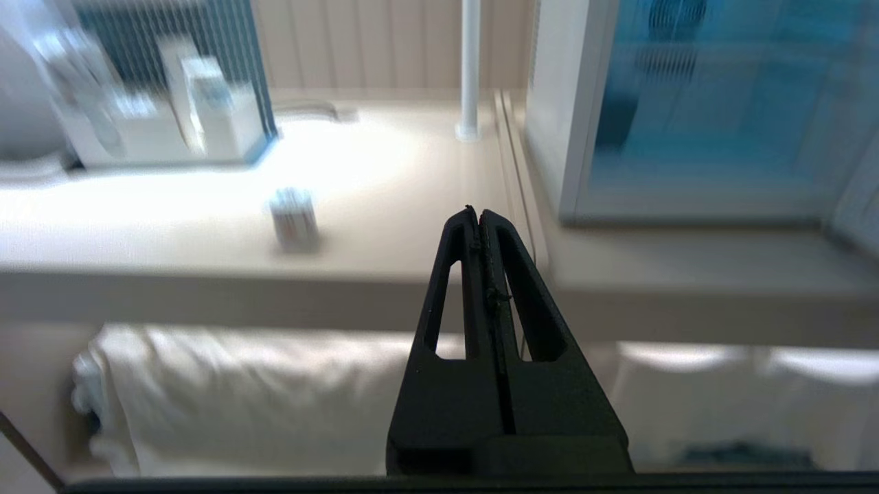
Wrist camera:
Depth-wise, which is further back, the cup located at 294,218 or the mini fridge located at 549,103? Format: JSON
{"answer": "mini fridge"}

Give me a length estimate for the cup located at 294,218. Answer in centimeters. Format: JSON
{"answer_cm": 8.0}

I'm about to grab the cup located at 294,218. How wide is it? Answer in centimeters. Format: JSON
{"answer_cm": 5.0}

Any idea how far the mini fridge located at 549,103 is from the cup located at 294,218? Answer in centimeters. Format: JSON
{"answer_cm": 37.6}

